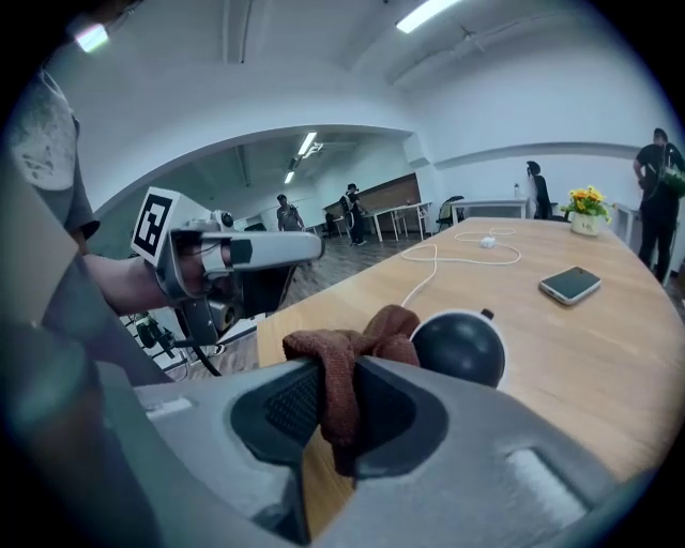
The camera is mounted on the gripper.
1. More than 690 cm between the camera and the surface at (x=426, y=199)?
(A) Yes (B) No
B
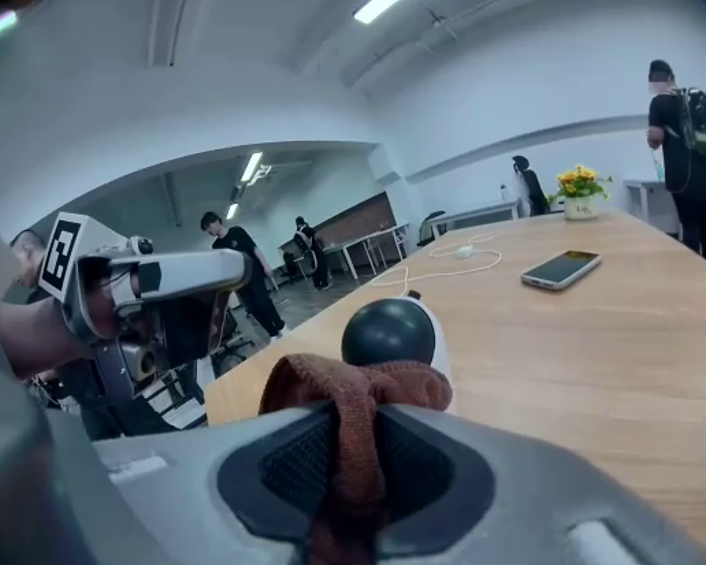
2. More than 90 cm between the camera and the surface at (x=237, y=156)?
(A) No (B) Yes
B
